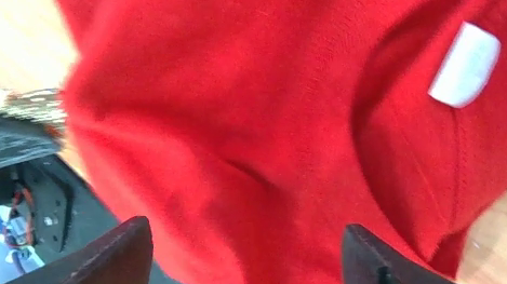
- Give me the range from the camera to the bright red hooded cloth garment near (x=266, y=28).
[A] 32.2 centimetres [B] 17.0 centimetres [C] 61.2 centimetres [D] 8.9 centimetres
- B
- Give me the range from the camera to the white label near (x=467, y=67).
[A] 15.4 centimetres [B] 26.7 centimetres [C] 8.9 centimetres [D] 46.3 centimetres
- A
- aim check on the white label near (x=467, y=67), tolerance 4.4 centimetres
[A] Yes [B] No
- B
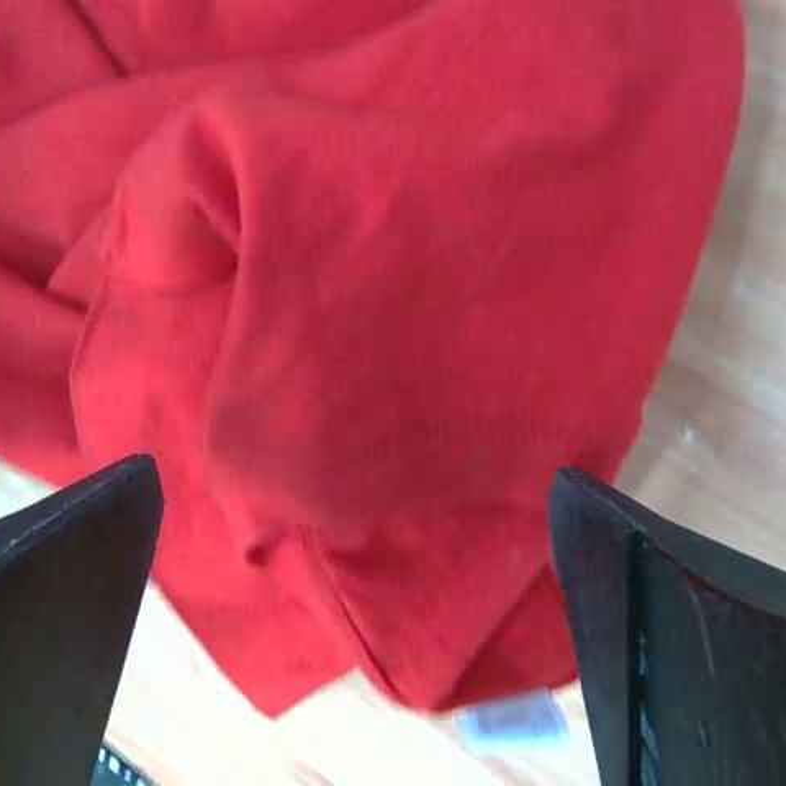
- Give me the range from the camera to the garment near (x=277, y=244).
[A] 13.0 centimetres [B] 7.3 centimetres
- A
- Give me the range from the camera to the white label near (x=518, y=721).
[A] 37.0 centimetres [B] 17.4 centimetres
- B
- aim check on the garment near (x=277, y=244), tolerance 3 centimetres
[A] Yes [B] No
- B
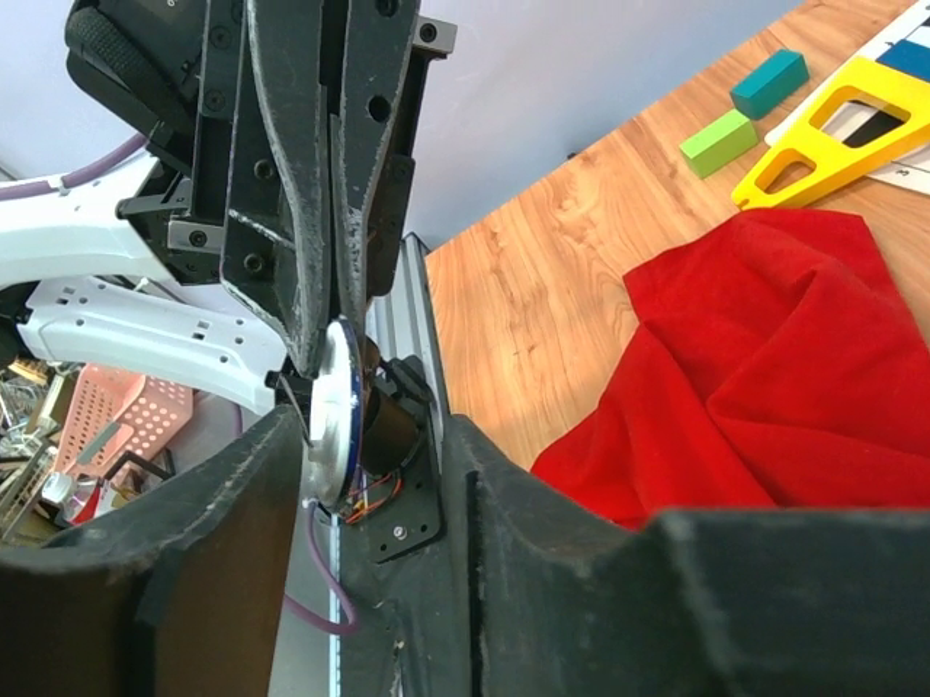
- Give me the range from the camera to the garment near (x=779, y=405).
[A] 32.6 centimetres [B] 60.0 centimetres
- A
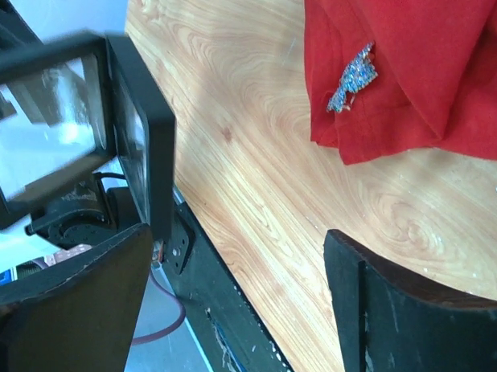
- Give me the range from the camera to the brooch near (x=359, y=74).
[A] 18.4 centimetres [B] 10.3 centimetres
- A
